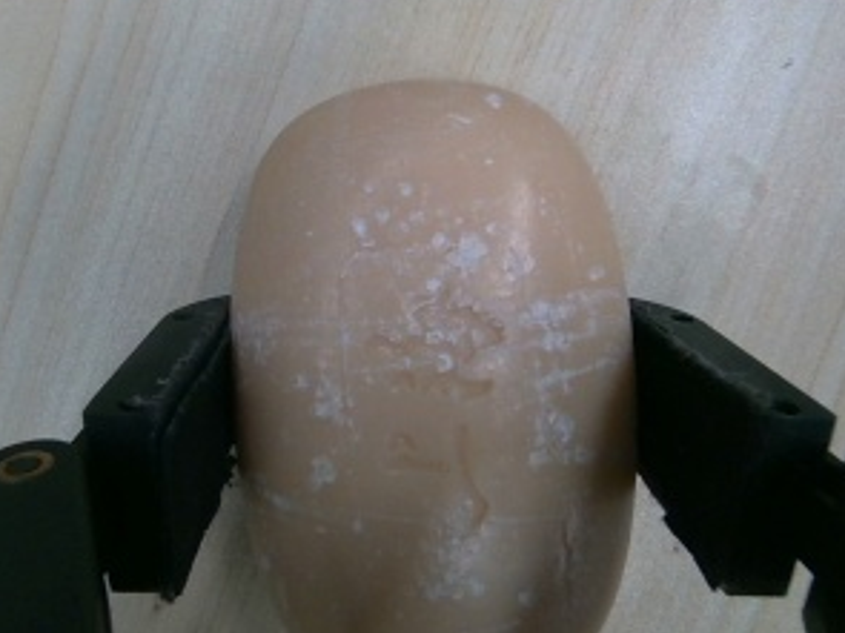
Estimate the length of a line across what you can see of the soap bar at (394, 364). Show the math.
Physical size ≈ 5.1 cm
Edge pixels: (237, 368), (632, 358)
Size in the image = √((632 − 237)² + (368 − 358)²) = 395 px
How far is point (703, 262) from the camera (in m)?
0.106
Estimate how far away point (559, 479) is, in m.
0.072
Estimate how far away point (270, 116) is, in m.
0.107
